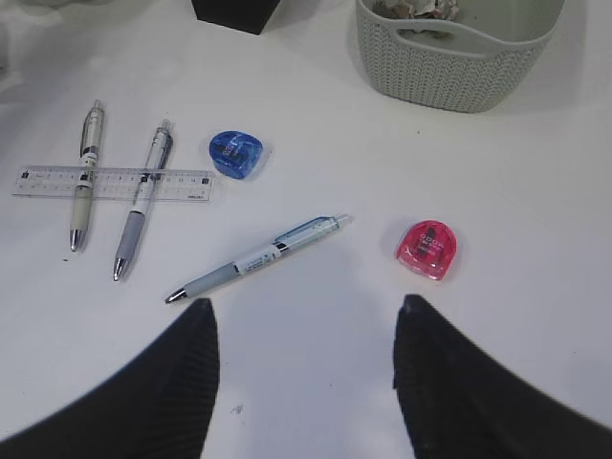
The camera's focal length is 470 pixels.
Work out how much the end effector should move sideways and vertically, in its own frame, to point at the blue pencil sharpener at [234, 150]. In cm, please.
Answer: Left by 5.1 cm / down by 4.0 cm
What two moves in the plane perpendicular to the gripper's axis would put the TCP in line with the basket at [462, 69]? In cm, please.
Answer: Right by 12.4 cm / up by 2.4 cm
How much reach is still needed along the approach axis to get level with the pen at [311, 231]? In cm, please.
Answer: 21.7 cm
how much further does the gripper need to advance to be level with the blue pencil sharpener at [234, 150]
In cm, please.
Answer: 27.3 cm
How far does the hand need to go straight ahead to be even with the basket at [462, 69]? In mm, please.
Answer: 262 mm
